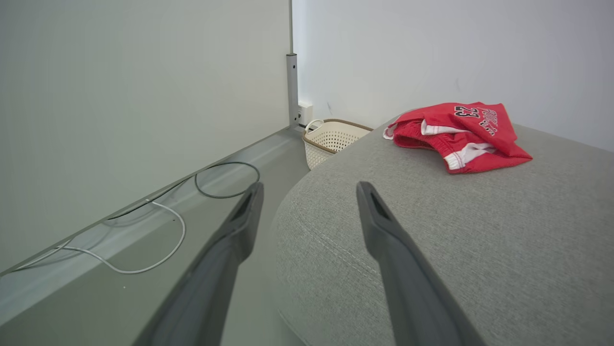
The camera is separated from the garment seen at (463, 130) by 281 mm.
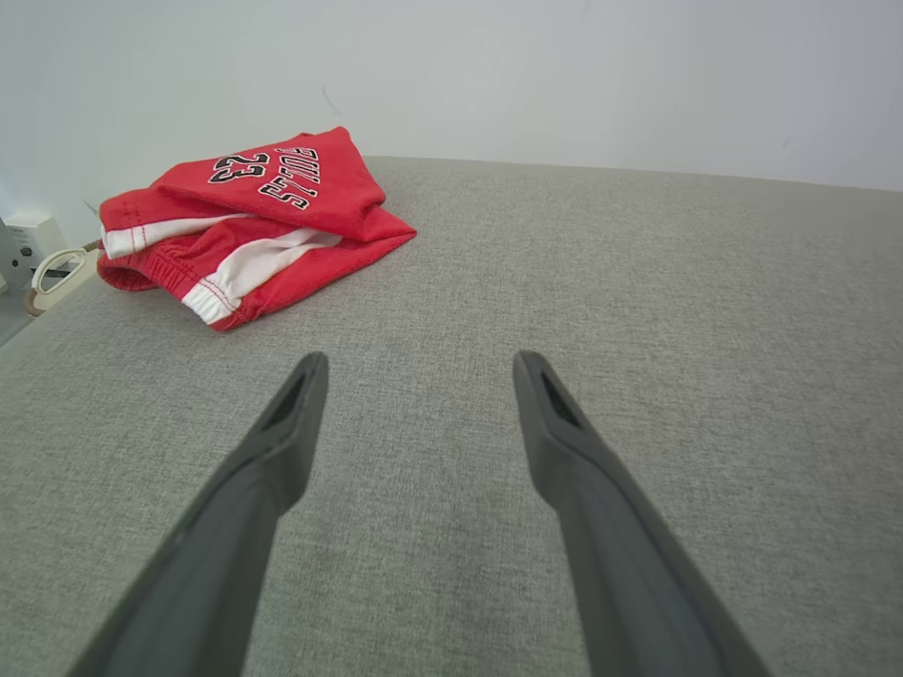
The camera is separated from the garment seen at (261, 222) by 241 mm.
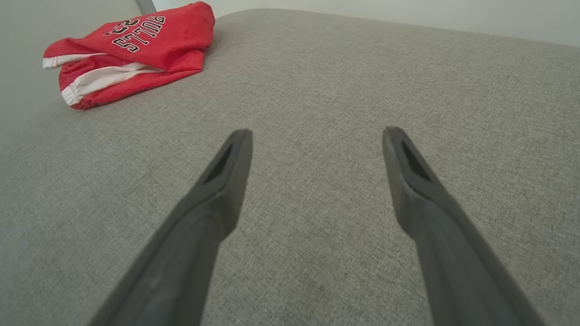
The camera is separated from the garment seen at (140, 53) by 326 mm.
